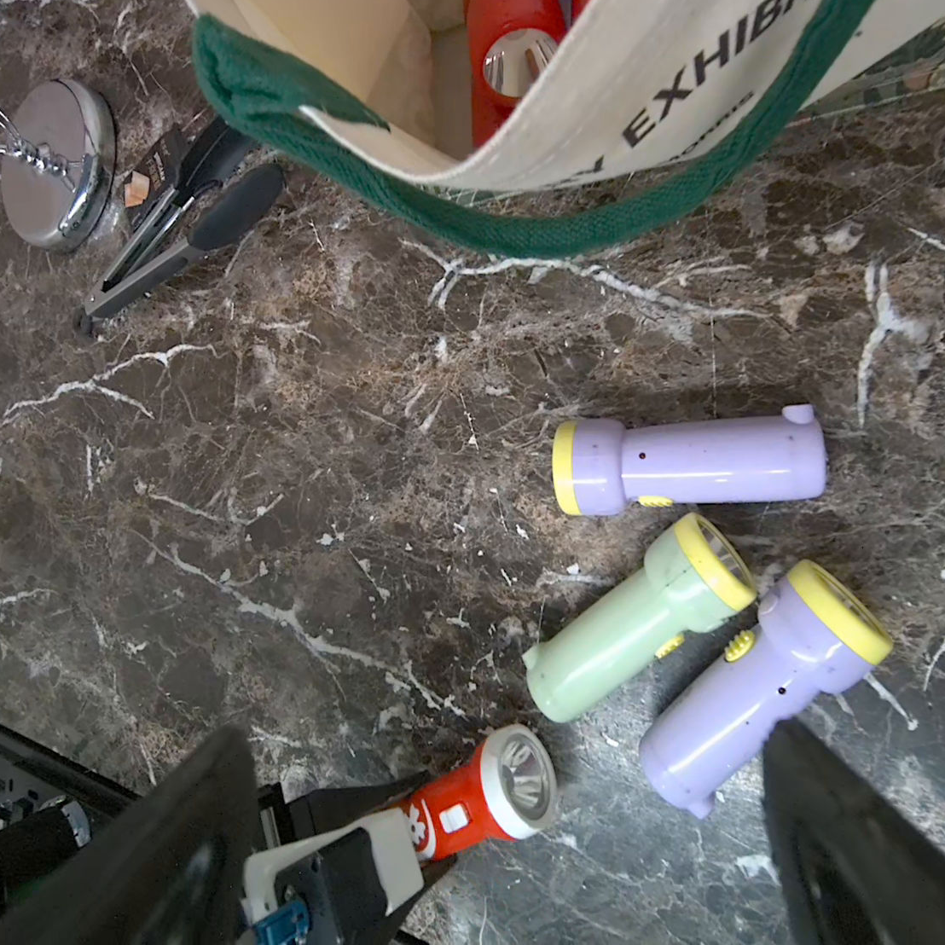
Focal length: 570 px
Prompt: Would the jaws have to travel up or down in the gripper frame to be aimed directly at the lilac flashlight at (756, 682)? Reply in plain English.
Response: In the tool frame, the vertical direction toward the lilac flashlight at (756, 682) is down.

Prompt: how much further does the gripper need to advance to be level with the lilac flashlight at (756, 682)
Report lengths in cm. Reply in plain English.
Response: For the fingertips to be even with the lilac flashlight at (756, 682), the arm must advance 11.5 cm.

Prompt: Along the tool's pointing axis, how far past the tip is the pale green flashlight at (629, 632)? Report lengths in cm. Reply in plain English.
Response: To be level with the pale green flashlight at (629, 632), the gripper must still advance 14.2 cm.

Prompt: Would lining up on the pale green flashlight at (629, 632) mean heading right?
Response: yes

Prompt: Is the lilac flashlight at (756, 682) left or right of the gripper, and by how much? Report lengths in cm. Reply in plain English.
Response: Measured sideways from the fingers, the position of the lilac flashlight at (756, 682) is 10.7 cm to the right.

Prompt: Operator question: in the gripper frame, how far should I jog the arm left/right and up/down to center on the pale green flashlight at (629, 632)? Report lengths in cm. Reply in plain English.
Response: To center the pale green flashlight at (629, 632) on the tool axis, the gripper moves 5.6 cm to the right and 11.4 cm down.

